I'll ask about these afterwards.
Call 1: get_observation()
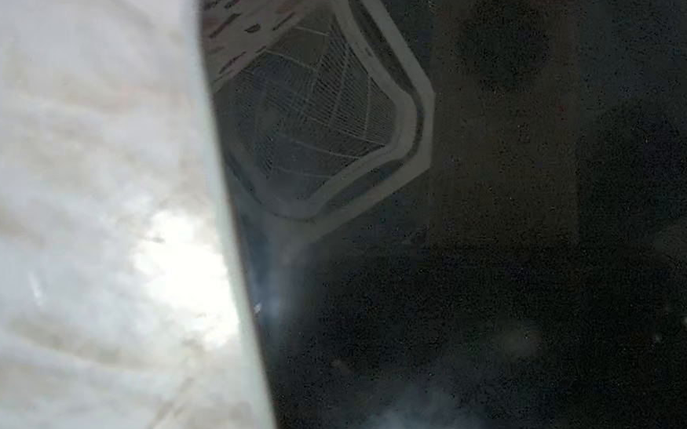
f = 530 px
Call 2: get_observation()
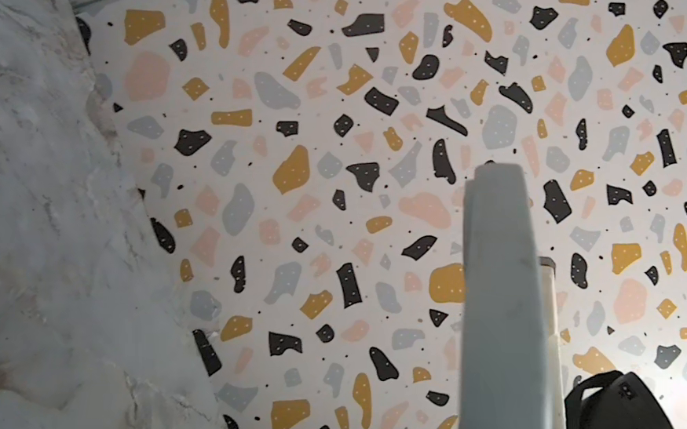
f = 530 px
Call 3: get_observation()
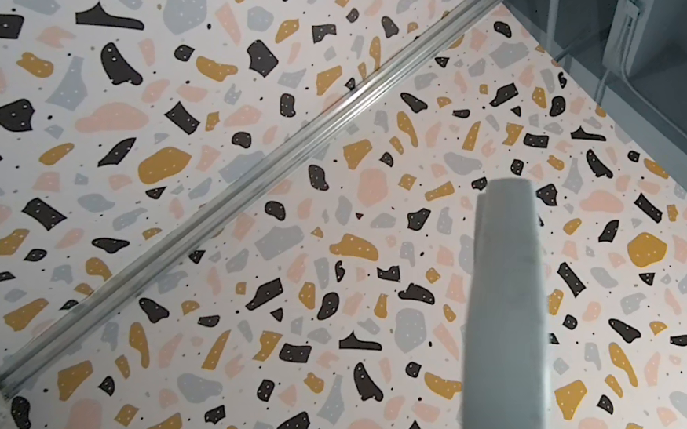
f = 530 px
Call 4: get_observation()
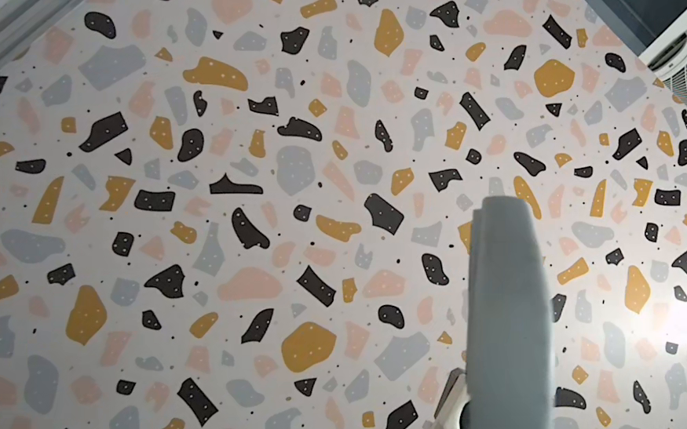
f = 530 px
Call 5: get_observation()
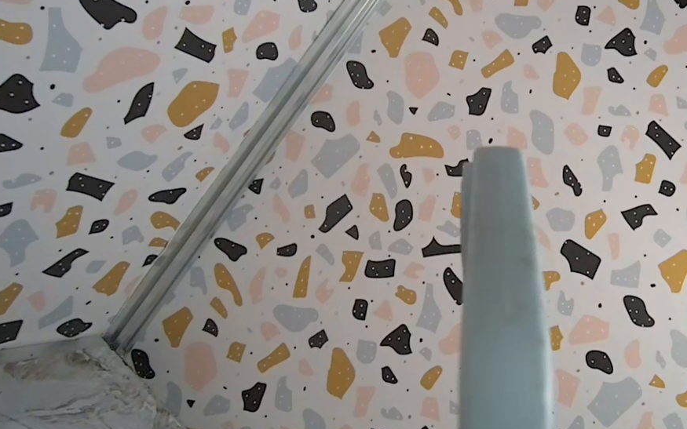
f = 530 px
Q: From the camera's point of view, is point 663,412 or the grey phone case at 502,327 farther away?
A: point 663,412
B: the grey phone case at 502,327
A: A: point 663,412
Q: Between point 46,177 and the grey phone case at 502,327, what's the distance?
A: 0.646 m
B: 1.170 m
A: A: 0.646 m
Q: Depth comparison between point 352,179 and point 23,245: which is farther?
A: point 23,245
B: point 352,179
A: B: point 352,179
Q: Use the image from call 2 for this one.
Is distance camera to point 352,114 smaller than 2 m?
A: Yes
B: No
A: A: Yes
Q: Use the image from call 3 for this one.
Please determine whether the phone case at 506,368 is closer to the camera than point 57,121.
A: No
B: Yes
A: B: Yes
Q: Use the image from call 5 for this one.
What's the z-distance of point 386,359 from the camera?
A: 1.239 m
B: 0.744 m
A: B: 0.744 m
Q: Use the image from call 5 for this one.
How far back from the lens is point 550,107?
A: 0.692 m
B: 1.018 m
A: A: 0.692 m
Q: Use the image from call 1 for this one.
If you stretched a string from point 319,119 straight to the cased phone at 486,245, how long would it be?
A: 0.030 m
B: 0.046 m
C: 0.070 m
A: A: 0.030 m
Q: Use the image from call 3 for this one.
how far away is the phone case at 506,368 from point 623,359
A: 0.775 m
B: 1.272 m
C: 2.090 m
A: A: 0.775 m
